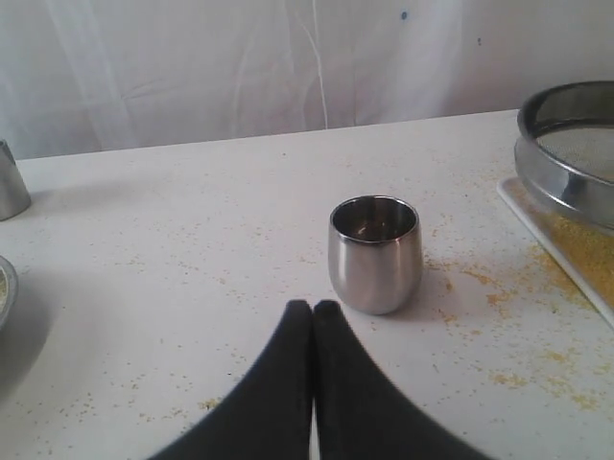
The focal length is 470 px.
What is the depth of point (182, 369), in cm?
33.8
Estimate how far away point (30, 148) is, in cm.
80.7
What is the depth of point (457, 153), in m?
0.617
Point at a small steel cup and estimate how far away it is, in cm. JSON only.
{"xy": [374, 251], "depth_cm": 33.3}
